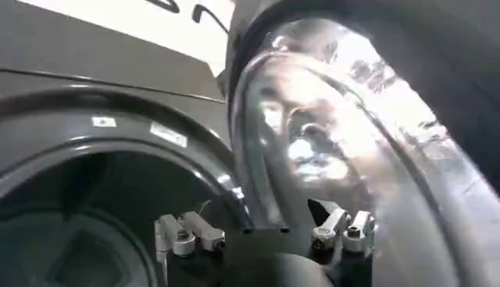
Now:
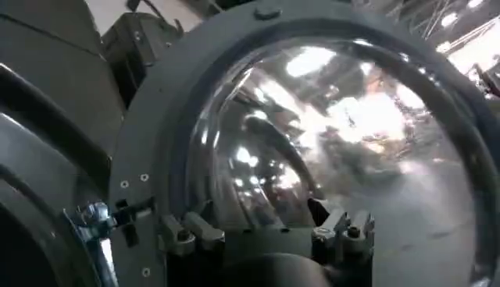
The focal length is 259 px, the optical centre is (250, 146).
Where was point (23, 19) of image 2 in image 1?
[193, 96]
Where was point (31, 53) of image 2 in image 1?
[200, 114]
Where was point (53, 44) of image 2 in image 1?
[204, 105]
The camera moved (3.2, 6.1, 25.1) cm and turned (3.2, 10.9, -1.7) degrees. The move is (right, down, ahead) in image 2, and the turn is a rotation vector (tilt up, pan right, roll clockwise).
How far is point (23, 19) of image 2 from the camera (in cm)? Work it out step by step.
In image 1: (193, 96)
Lens distortion: small
Corrected for the turn = (193, 96) rotated by (-3.2, -10.9, 1.7) degrees = (141, 106)
Disparity in x = 141 − 23 = 118 px
Pixels from centre = 141 − 250 = -109 px
Depth = (focal length × move right − pixels from centre × move ahead) / disparity = (259 × 3.2 − (-109) × 25.1) / 118 = (828.8 − (-2735.9)) / 118 = 3564.7 / 118 = 30.2 cm
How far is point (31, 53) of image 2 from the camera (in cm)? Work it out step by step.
In image 1: (200, 114)
Lens distortion: small
Corrected for the turn = (200, 114) rotated by (-3.2, -10.9, 1.7) degrees = (148, 125)
Disparity in x = 148 − 31 = 117 px
Pixels from centre = 148 − 250 = -102 px
Depth = (focal length × move right − pixels from centre × move ahead) / disparity = (259 × 3.2 − (-102) × 25.1) / 117 = (828.8 − (-2560.2)) / 117 = 3389 / 117 = 29.0 cm
